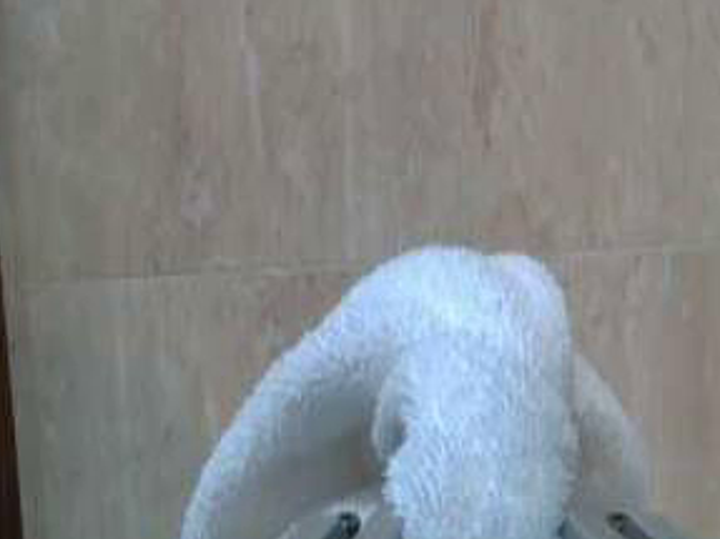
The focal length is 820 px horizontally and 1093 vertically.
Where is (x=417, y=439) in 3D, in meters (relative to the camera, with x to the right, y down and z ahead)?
(0.013, 0.028, 0.176)

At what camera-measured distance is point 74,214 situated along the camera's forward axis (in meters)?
0.431

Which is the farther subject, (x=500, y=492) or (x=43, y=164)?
(x=43, y=164)

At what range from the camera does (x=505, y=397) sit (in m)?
0.177

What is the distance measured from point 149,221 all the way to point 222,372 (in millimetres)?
69

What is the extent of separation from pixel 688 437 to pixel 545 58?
0.168 metres

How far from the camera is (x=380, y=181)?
41.8cm

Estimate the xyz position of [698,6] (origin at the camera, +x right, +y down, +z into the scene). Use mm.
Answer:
(173, -101, 397)

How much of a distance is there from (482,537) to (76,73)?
0.331 m

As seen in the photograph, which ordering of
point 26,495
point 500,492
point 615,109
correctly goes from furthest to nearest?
point 26,495 > point 615,109 > point 500,492

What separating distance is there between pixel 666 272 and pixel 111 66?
0.296 metres

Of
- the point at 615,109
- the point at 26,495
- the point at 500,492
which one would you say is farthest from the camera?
the point at 26,495

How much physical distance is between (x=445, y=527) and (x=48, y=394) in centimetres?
33.1

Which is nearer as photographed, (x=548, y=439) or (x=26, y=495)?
(x=548, y=439)

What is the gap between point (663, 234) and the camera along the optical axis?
0.410 m

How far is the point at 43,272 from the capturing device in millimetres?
436

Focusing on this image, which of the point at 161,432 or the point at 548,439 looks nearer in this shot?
the point at 548,439

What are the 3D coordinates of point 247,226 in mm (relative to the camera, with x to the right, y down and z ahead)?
(-57, -17, 425)

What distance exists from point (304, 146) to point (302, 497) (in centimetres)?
22.8

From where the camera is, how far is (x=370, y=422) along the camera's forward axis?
7.98 inches

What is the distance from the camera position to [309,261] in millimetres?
424

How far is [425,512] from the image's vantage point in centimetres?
16.6

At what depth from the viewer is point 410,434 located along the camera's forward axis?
7.07 inches
